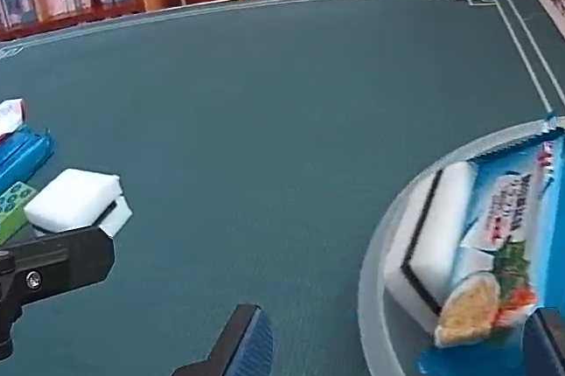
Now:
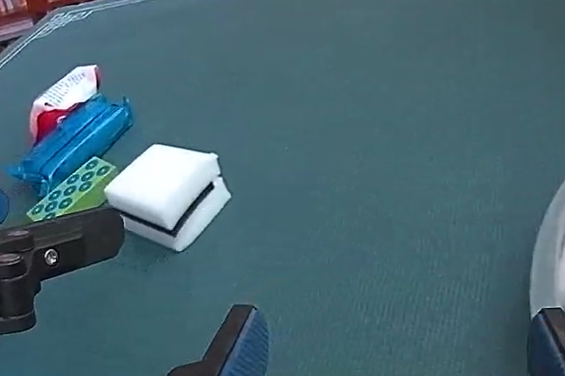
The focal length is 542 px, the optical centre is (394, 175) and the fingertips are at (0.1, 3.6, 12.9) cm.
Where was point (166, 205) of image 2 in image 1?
[74, 222]
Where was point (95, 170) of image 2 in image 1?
[18, 194]
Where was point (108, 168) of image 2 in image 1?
[30, 191]
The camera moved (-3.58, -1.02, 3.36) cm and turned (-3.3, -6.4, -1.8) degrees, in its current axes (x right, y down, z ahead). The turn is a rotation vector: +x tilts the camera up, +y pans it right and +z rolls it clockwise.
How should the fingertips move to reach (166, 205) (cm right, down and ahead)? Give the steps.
Match in image 1: (74, 222)
Lens distortion: too large to triangulate
Estimated depth ≈ 23.9 cm
Right of the camera ≈ -10.7 cm
Down from the camera ≈ 1.4 cm
From the fingertips = (right, down, depth) - fingertips = (-10.7, 1.4, 23.9) - (0.1, 3.6, 12.9) = (-10.8, -2.2, 11.0) cm
Is that point where the fingertips would close? no
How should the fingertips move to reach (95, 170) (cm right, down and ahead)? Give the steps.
Match in image 1: (18, 194)
Lens distortion: too large to triangulate
Estimated depth ≈ 29.2 cm
Right of the camera ≈ -18.1 cm
Down from the camera ≈ -0.3 cm
From the fingertips = (right, down, depth) - fingertips = (-18.1, -0.3, 29.2) - (0.1, 3.6, 12.9) = (-18.2, -3.9, 16.3) cm
Is that point where the fingertips would close? no
